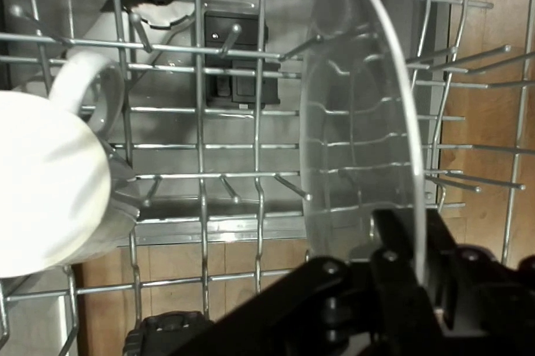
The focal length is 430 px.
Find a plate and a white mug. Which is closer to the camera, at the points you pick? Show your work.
Plate: pixel (361, 149), depth ≈ 22.8 cm
White mug: pixel (48, 191), depth ≈ 19.3 cm
Comparison: 19.3 < 22.8
Closer to the camera: white mug
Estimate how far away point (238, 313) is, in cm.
10.0
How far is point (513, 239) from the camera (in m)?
1.18
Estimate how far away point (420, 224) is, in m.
0.15
